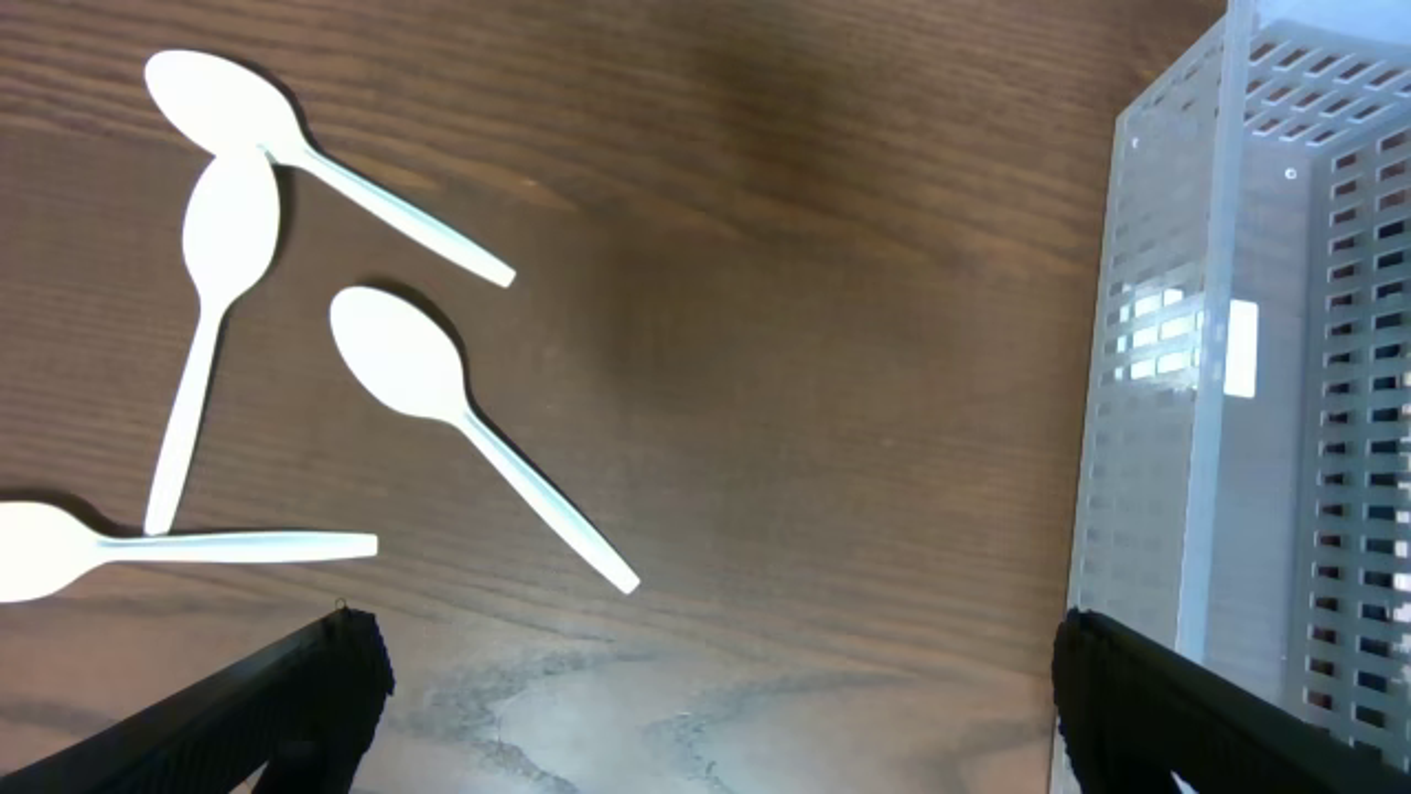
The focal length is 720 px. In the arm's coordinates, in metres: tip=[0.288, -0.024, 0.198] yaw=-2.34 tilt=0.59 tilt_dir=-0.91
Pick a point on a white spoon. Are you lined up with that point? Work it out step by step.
White spoon: pixel (393, 345)
Going straight down, the gripper lands at: (661, 542)
Gap right in the picture ≈ -0.113 m
Gap up in the picture ≈ 0.080 m
Picture right, in the arm's axes = (cos(yaw), sin(yaw)) = (cos(-2.34), sin(-2.34)) = (-0.696, -0.718)
Picture up, in the arm's axes = (-sin(yaw), cos(yaw)) = (0.718, -0.696)
Move = gap right * picture right + gap up * picture up = -0.113 * (-0.696, -0.718) + 0.080 * (0.718, -0.696) = (0.136, 0.025) m
New position = tip + move = (0.288, -0.024) + (0.136, 0.025) = (0.424, 0.001) m
Distance to move = sqrt(0.136^2 + 0.025^2) = 0.138 m
Lined up (within 0.02 m)? 0.138 >= 0.02, so no
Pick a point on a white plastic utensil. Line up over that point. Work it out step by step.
White plastic utensil: pixel (56, 550)
Going straight down, the gripper lands at: (661, 542)
Gap right in the picture ≈ -0.237 m
Gap up in the picture ≈ -0.005 m
Picture right, in the arm's axes = (cos(yaw), sin(yaw)) = (cos(-2.34), sin(-2.34)) = (-0.696, -0.718)
Picture up, in the arm's axes = (-sin(yaw), cos(yaw)) = (0.718, -0.696)
Move = gap right * picture right + gap up * picture up = -0.237 * (-0.696, -0.718) + (-0.005) * (0.718, -0.696) = (0.161, 0.174) m
New position = tip + move = (0.288, -0.024) + (0.161, 0.174) = (0.449, 0.150) m
Distance to move = sqrt(0.161^2 + 0.174^2) = 0.237 m
Lined up already (within 0.02 m)? 0.237 >= 0.02, so no
